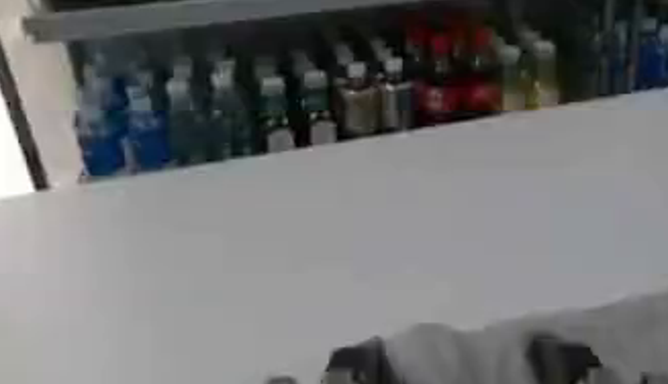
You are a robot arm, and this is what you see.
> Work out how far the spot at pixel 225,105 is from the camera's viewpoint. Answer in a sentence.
The distance between the lens and the spot at pixel 225,105 is 42.0 inches.
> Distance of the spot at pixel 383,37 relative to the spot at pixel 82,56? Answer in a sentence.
The straight-line distance between the spot at pixel 82,56 and the spot at pixel 383,37 is 19.4 inches.
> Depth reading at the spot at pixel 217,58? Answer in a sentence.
The depth at the spot at pixel 217,58 is 44.0 inches.
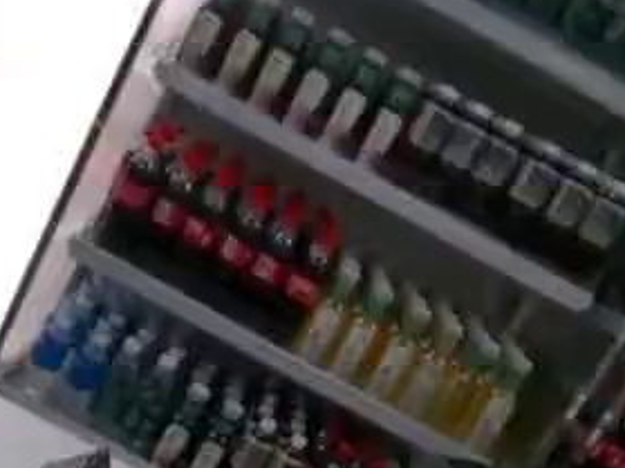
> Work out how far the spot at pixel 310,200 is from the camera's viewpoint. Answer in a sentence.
The distance between the lens and the spot at pixel 310,200 is 64.5 inches.
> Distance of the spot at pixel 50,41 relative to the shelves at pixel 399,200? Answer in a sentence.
The straight-line distance between the shelves at pixel 399,200 and the spot at pixel 50,41 is 43.1 inches.
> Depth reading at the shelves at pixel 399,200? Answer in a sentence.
The depth at the shelves at pixel 399,200 is 52.9 inches.
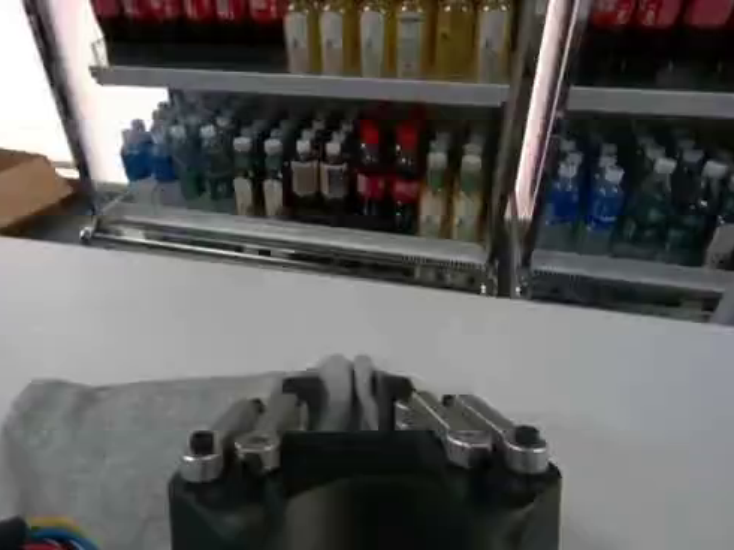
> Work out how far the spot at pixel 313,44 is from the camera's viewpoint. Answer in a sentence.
The distance between the lens and the spot at pixel 313,44 is 37.4 inches.
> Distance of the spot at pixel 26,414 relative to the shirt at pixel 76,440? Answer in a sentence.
The straight-line distance between the shirt at pixel 76,440 and the spot at pixel 26,414 is 1.1 inches.
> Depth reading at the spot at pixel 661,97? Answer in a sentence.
The depth at the spot at pixel 661,97 is 33.2 inches.
